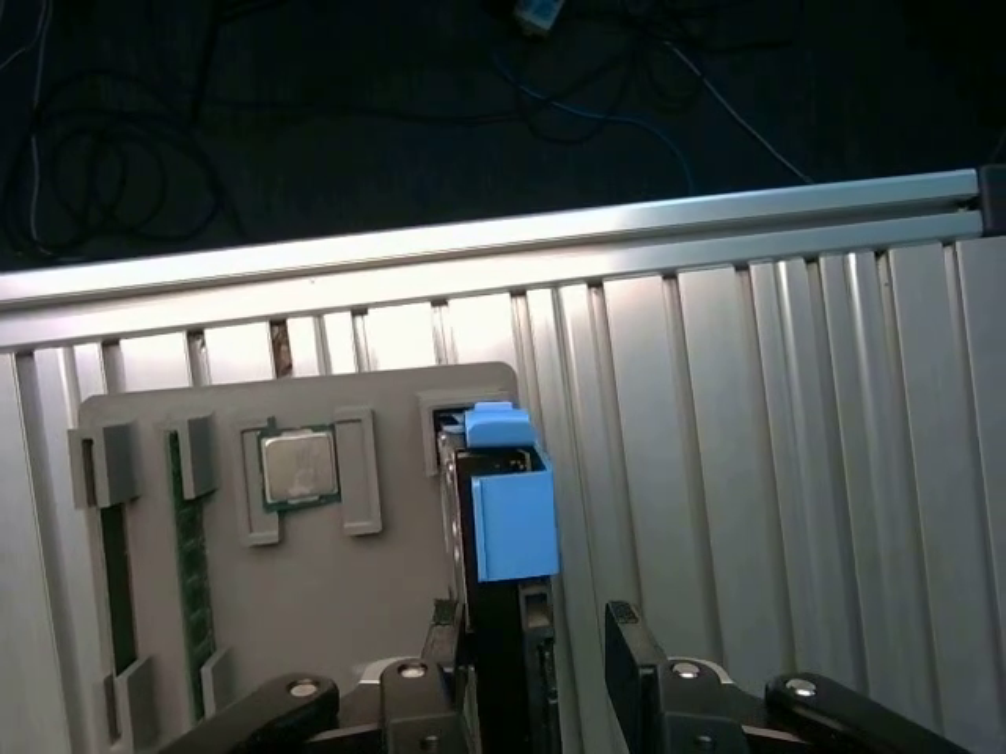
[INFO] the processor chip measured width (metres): 0.032
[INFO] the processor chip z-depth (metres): 0.289
